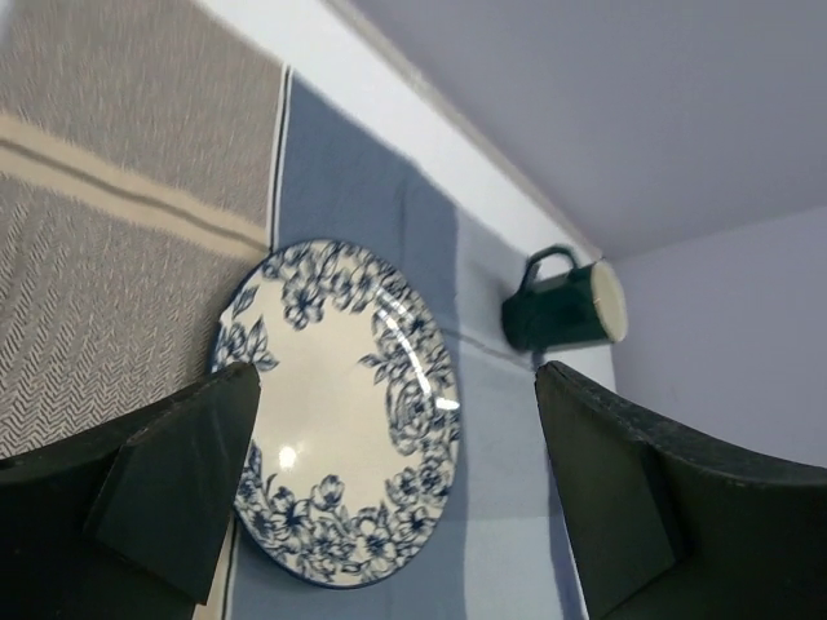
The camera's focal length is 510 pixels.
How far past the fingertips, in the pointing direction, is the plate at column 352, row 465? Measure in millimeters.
50
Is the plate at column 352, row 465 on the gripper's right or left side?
left
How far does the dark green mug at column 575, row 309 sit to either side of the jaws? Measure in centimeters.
right by 15.8
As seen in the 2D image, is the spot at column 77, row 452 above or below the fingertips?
below
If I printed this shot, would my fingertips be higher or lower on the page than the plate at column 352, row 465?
higher
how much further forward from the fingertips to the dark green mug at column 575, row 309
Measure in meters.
0.228
